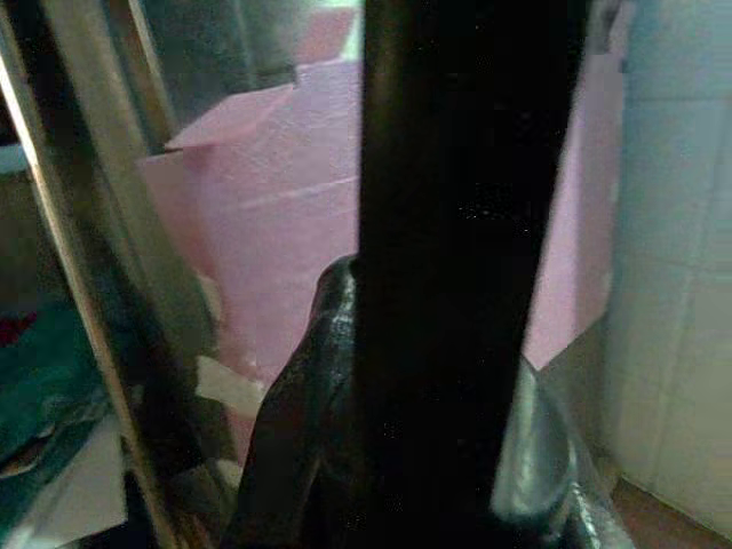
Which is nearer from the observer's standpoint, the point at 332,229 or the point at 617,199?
the point at 332,229

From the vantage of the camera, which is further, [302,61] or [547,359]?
[547,359]

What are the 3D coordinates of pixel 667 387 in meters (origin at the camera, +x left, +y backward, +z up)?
(-0.471, -0.742, -0.181)

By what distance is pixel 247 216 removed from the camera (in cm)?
28.4

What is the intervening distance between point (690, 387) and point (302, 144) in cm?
72.2

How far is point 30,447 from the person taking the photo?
0.514 m

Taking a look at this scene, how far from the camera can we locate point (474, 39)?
48mm

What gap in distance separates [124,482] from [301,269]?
1.177 feet

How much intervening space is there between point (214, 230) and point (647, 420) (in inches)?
31.85

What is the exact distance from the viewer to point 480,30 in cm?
4.8

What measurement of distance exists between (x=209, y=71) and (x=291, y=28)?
2.29 inches

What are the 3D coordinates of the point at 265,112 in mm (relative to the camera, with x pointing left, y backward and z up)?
(64, -276, 96)

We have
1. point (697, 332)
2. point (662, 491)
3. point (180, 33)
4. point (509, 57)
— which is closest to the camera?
point (509, 57)

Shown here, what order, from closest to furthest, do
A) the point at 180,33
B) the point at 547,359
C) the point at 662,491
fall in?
the point at 180,33 → the point at 547,359 → the point at 662,491

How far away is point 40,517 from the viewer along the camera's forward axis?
0.444 m

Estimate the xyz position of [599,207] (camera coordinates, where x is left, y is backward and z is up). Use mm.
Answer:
(-275, -562, 80)

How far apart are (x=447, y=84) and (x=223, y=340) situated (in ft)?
0.987

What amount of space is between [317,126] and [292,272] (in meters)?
0.097

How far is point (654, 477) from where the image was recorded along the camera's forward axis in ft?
2.686

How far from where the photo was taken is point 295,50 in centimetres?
28.1

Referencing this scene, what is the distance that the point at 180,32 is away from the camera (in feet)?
0.801

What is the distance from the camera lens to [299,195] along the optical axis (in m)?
0.302
